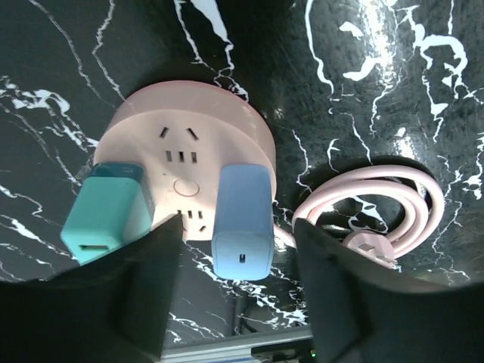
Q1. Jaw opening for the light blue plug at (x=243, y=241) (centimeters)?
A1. Approximately 2.6 centimeters.

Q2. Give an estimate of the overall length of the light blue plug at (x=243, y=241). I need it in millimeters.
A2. Best guess, 57 millimeters.

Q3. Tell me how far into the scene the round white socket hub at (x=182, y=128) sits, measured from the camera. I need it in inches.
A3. 5.3 inches.

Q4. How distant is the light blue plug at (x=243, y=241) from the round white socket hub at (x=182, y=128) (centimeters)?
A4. 5.8 centimeters or so.

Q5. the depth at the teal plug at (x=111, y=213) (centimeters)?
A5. The depth is 12.6 centimeters.

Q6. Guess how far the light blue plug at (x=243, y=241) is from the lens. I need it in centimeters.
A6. Estimated at 12.8 centimeters.

